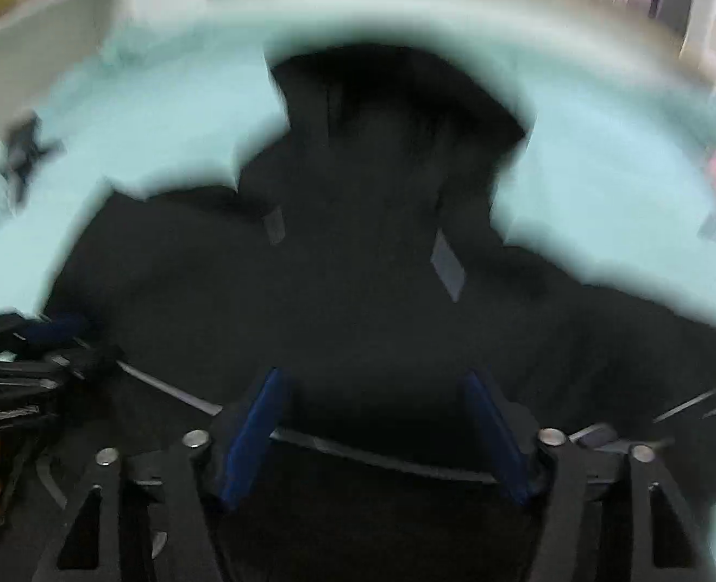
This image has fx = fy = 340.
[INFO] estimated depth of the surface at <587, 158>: 0.340 metres
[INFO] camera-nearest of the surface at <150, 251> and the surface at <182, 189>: the surface at <150, 251>
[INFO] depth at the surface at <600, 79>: 0.460 metres
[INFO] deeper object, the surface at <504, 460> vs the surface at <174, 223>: the surface at <174, 223>
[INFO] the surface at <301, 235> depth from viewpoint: 0.240 metres
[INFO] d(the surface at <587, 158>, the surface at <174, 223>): 0.478 metres
